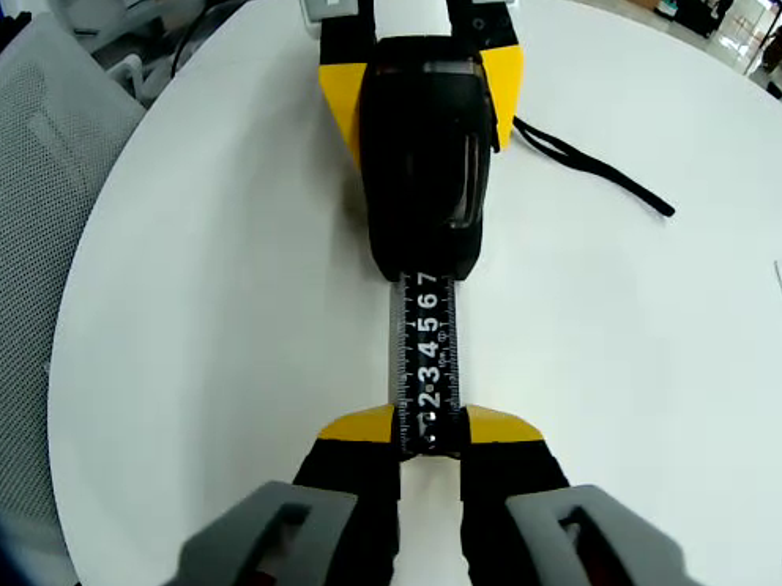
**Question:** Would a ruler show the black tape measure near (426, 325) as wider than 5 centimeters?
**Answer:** No

